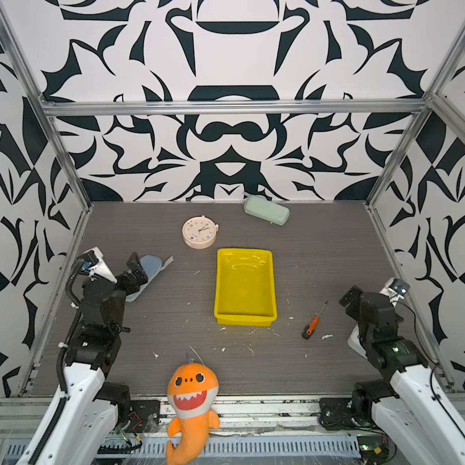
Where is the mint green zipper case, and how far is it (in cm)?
(277, 213), 117.4 cm
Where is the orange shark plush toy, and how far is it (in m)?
(193, 387), 0.716 m
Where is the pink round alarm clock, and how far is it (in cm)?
(200, 232), 110.2 cm
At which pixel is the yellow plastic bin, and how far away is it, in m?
(245, 289), 0.994 m
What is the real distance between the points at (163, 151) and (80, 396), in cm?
82.8
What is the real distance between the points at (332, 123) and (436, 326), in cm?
71.8
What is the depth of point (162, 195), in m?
1.243
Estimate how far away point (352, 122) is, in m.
1.020
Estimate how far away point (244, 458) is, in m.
0.698
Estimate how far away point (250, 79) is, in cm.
90.9
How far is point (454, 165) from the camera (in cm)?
85.4
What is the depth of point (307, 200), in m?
1.267
